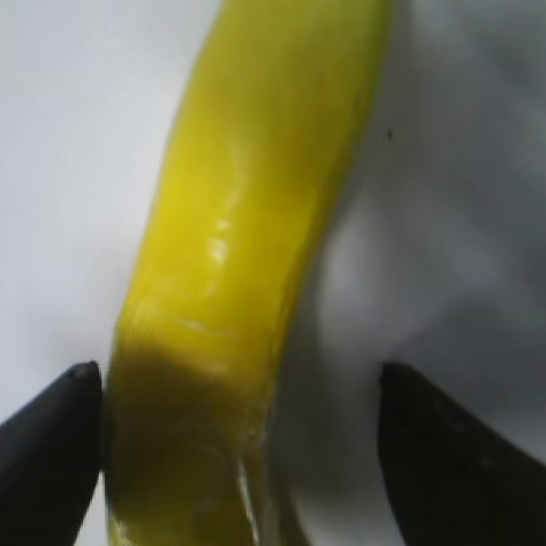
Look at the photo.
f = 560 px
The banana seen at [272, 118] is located 2.4 in from the end effector's fingertips.
